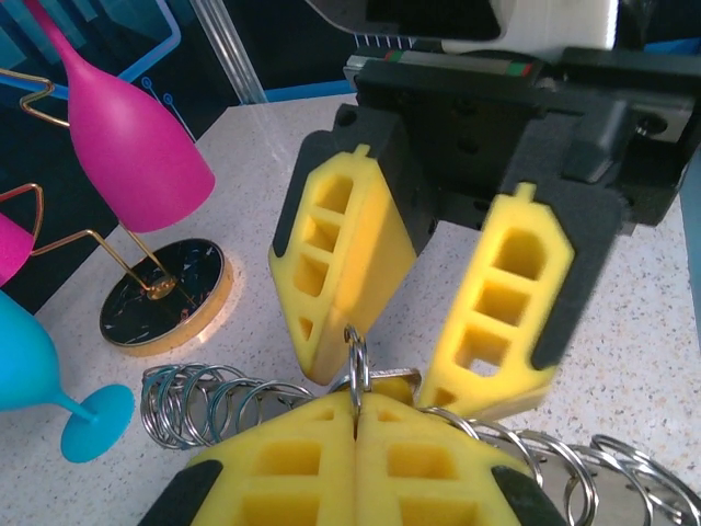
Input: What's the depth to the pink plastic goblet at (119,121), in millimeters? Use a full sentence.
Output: The camera sees the pink plastic goblet at (119,121) at a depth of 284 mm.
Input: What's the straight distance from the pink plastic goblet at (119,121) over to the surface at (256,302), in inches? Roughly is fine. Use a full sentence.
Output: The 3D distance between the pink plastic goblet at (119,121) and the surface at (256,302) comes to 9 in.
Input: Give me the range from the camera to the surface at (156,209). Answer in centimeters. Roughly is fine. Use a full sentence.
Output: The range from the camera to the surface at (156,209) is 32 cm.
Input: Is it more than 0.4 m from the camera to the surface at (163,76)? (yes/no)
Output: yes
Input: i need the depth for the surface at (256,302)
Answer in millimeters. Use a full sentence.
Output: The camera sees the surface at (256,302) at a depth of 445 mm.
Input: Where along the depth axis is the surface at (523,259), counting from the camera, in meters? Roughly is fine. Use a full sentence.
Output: The camera sees the surface at (523,259) at a depth of 0.10 m.
